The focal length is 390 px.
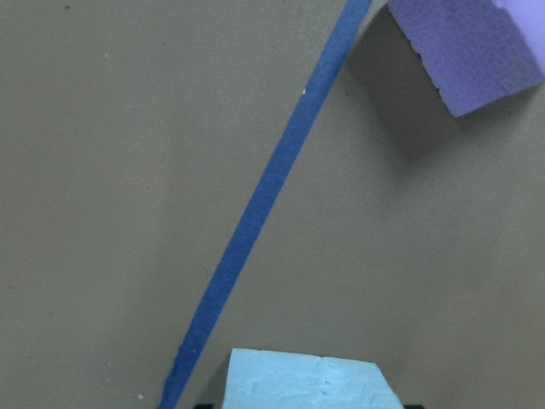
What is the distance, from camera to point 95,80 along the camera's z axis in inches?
6.50

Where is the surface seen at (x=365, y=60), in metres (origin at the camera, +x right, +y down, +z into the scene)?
(0.039, -0.060, 0.167)

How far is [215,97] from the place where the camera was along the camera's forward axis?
16.6 centimetres

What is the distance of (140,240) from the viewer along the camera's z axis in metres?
0.17

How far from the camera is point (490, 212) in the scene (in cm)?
17.0

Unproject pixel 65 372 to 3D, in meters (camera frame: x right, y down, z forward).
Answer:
(-0.089, 0.073, 0.168)

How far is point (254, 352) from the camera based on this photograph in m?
0.17

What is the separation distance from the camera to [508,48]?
118mm

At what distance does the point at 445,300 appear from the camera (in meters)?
0.17

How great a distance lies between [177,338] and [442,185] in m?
0.13

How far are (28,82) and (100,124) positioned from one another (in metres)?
0.04

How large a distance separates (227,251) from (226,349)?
0.139 ft

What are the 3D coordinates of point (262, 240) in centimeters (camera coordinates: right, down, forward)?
(-0.4, 1.6, 16.8)

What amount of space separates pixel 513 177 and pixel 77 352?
0.664 feet

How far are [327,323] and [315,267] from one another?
25 mm

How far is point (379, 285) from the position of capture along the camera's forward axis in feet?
0.56

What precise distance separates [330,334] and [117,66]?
0.479 feet

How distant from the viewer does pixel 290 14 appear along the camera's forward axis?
0.17m
